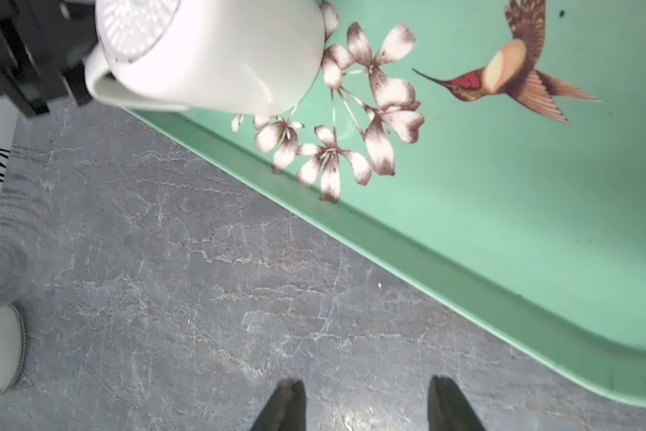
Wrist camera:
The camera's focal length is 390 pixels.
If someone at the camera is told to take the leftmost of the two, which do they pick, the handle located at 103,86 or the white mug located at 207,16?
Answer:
The handle
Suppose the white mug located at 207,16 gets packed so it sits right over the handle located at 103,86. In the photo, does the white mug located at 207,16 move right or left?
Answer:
Left
